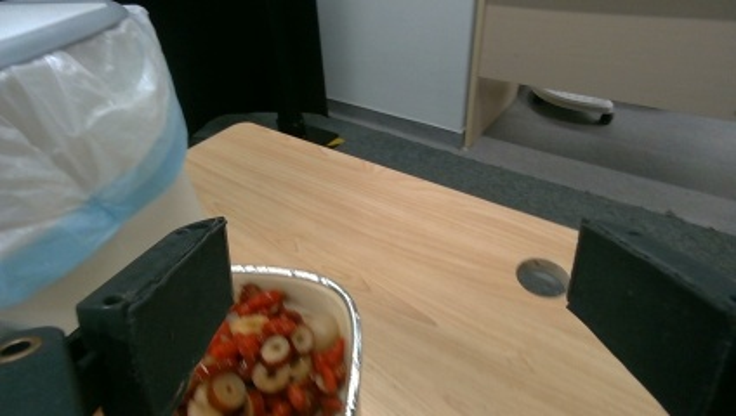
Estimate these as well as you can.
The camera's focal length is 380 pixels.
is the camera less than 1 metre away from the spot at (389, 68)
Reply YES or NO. NO
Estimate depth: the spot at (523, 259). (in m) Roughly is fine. 0.4 metres
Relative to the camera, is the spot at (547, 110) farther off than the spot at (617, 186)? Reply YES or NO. YES
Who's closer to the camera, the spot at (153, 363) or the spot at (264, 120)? the spot at (153, 363)
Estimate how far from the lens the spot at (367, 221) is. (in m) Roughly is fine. 0.5 metres
